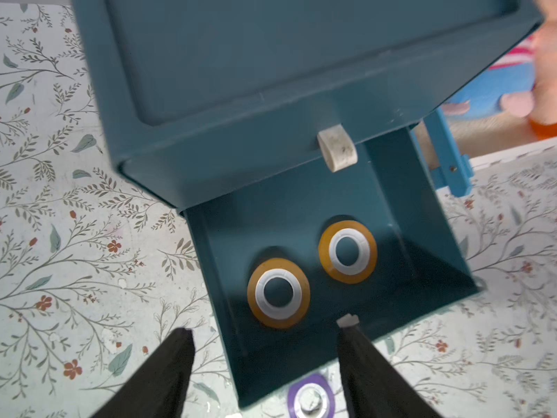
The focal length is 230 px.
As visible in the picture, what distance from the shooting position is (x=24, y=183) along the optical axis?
10.77 inches

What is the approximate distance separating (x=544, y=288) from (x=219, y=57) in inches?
17.98

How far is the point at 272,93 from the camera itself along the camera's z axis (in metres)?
0.080

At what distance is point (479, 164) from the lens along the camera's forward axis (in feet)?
0.780

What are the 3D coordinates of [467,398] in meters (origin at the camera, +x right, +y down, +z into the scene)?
(0.219, 0.205, 0.280)

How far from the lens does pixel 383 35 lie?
0.095 meters

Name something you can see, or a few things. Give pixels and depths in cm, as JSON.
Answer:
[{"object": "drawer", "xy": [406, 231], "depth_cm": 22.7}]

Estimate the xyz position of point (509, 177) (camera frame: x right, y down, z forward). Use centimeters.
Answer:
(32.4, -4.1, 34.1)

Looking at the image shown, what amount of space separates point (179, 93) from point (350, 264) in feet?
0.663

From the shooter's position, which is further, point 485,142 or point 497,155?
point 485,142

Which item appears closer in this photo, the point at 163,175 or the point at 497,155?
the point at 163,175

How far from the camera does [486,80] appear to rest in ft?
0.801

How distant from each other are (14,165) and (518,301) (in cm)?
65.2

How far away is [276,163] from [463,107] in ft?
0.807

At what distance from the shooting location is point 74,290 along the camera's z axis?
25.9 cm

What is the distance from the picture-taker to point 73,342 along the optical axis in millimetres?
249

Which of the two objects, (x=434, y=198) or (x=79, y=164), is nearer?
(x=434, y=198)

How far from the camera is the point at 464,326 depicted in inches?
11.64
